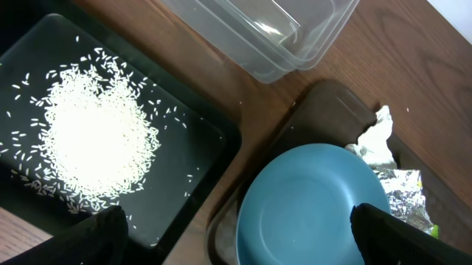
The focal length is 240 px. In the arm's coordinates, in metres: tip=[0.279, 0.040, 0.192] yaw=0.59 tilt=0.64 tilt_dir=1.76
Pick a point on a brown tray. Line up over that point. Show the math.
Brown tray: pixel (332, 118)
Going straight down, the gripper lands at: (189, 181)
Error right in the image ~ 0.201 m
Error up in the image ~ 0.088 m
Image right, in the arm's axes = (cos(yaw), sin(yaw)) = (cos(0.59), sin(0.59)) = (0.831, 0.556)
Image up, in the arm's axes = (-sin(yaw), cos(yaw)) = (-0.556, 0.831)
Move = error right * image right + error up * image up = 0.201 * (0.831, 0.556) + 0.088 * (-0.556, 0.831) = (0.118, 0.185) m
Target = tip + move = (0.279, 0.040) + (0.118, 0.185) = (0.397, 0.225) m
Length of the move = sqrt(0.118**2 + 0.185**2) = 0.219 m
Lined up to begin with (within 0.02 m)? 0.219 >= 0.02, so no
